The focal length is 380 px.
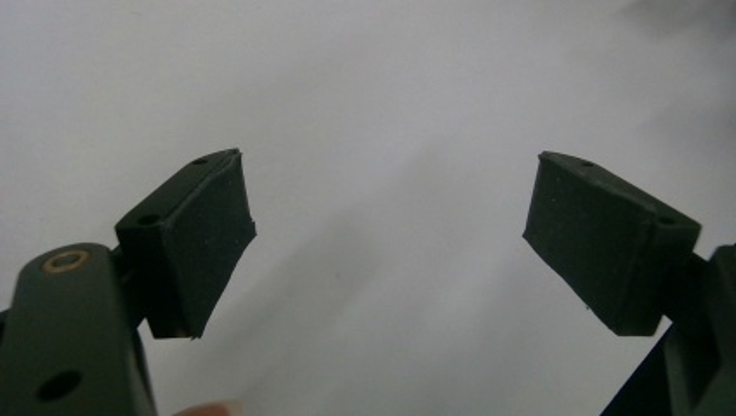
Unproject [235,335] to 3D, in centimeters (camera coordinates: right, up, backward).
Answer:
(-4.6, -4.4, -13.0)

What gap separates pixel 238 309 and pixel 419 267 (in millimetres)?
68

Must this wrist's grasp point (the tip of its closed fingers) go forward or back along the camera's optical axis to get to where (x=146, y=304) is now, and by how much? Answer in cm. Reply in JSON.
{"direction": "back", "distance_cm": 3.4}

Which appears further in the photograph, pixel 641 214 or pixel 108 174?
pixel 108 174

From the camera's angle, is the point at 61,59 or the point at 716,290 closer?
the point at 716,290

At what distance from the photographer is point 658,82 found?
197 millimetres

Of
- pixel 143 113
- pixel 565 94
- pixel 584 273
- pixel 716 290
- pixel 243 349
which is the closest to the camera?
pixel 716 290

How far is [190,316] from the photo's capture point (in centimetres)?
7.5

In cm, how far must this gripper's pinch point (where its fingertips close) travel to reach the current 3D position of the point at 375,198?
4.7

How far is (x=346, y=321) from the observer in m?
0.136

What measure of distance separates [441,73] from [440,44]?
18mm

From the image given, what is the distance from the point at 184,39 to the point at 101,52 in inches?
1.37

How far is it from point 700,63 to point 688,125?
0.152 feet

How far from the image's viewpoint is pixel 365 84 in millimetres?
173

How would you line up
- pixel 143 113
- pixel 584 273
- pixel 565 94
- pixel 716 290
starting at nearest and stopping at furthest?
pixel 716 290 < pixel 584 273 < pixel 143 113 < pixel 565 94

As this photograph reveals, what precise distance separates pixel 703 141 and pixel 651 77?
0.042 metres

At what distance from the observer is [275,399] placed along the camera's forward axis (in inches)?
4.90

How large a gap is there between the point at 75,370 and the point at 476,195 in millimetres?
143

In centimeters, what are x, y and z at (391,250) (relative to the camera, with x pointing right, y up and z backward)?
(0.9, -1.6, -14.8)

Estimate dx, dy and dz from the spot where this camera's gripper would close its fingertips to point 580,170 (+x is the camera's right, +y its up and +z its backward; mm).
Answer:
(45, 4, 20)

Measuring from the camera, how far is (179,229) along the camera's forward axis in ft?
0.236

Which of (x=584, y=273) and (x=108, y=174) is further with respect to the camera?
(x=108, y=174)

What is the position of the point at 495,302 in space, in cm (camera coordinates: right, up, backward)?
(4.9, -3.6, -14.5)

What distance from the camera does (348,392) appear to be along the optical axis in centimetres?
12.8

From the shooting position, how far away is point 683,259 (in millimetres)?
70

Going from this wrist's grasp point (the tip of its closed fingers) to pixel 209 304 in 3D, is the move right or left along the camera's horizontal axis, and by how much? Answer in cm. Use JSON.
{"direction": "left", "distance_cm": 4.0}

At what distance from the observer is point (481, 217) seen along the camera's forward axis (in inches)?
6.19
